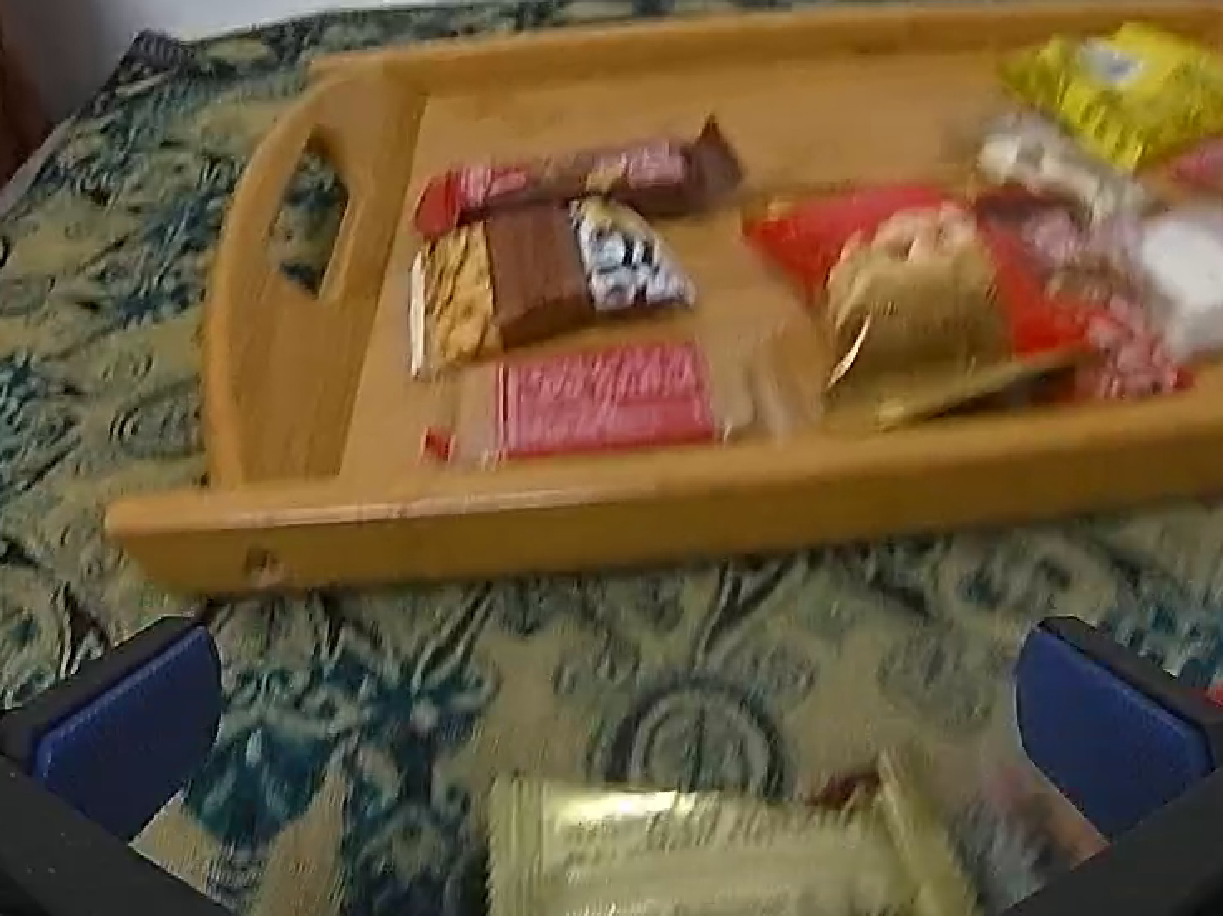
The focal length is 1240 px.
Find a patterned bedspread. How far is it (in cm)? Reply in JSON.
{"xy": [379, 714], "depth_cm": 22.6}
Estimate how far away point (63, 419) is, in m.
0.319
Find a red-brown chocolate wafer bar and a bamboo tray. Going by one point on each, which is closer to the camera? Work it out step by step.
Red-brown chocolate wafer bar: pixel (646, 175), depth: about 34.4 cm
Bamboo tray: pixel (322, 488), depth: about 23.8 cm
Depths: 23.8 < 34.4
Closer: bamboo tray
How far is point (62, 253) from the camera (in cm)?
41.2
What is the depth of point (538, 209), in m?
0.336
